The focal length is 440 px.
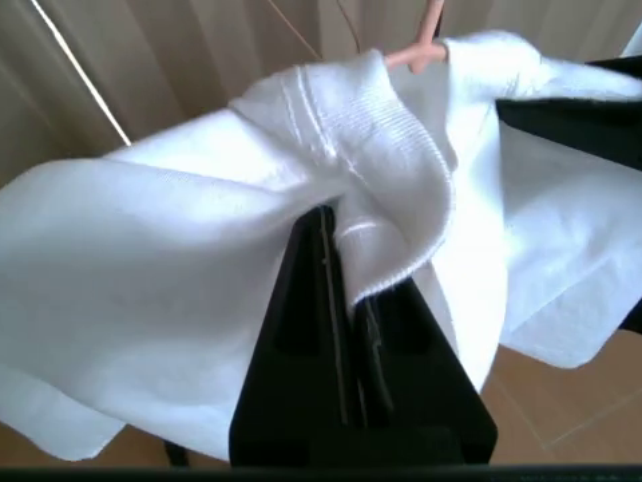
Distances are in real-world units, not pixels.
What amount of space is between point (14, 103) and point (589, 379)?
1.448 meters

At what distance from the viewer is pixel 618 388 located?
3.864 ft

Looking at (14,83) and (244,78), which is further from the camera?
(244,78)

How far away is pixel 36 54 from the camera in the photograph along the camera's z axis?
2.041 ft

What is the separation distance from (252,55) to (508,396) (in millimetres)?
1072

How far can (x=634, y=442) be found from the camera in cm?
110.7

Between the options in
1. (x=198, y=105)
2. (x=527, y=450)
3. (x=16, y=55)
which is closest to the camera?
(x=16, y=55)

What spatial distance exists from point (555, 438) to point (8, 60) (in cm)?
140.8

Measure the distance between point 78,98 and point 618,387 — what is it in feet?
4.691

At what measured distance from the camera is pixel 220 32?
0.742 meters

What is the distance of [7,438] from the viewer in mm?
1265

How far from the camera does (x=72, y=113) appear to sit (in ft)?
2.362

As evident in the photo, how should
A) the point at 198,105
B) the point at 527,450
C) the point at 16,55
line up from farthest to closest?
1. the point at 527,450
2. the point at 198,105
3. the point at 16,55

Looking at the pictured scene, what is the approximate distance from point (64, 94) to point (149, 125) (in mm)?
154

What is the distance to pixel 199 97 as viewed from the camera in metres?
0.828

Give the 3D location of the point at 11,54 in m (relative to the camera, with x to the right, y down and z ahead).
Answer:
(-0.451, -0.272, 0.607)

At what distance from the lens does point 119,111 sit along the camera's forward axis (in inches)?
29.80

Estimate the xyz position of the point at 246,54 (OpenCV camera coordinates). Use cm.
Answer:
(-14.0, -34.8, 80.2)

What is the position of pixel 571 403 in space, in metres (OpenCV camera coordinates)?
(0.662, 0.430, 1.172)

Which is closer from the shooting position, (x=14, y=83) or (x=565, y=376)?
(x=14, y=83)

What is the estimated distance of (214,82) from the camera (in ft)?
2.670

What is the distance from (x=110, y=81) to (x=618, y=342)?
55.55 inches
